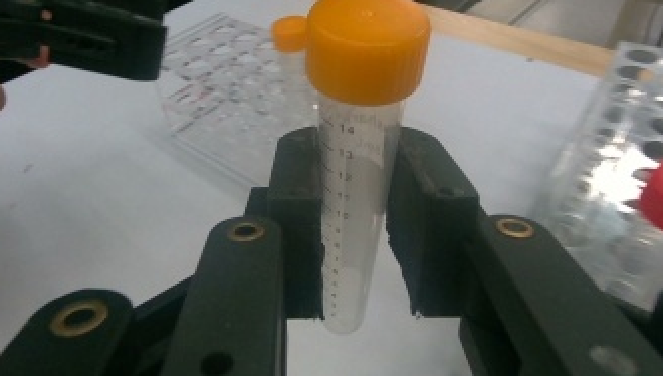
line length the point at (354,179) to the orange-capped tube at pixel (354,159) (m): 0.006
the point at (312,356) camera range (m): 0.222
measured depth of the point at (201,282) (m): 0.062
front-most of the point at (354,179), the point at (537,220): point at (354,179)
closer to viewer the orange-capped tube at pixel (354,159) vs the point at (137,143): orange-capped tube at pixel (354,159)
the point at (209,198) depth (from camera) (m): 0.303
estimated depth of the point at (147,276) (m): 0.260
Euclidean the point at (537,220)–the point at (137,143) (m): 0.298
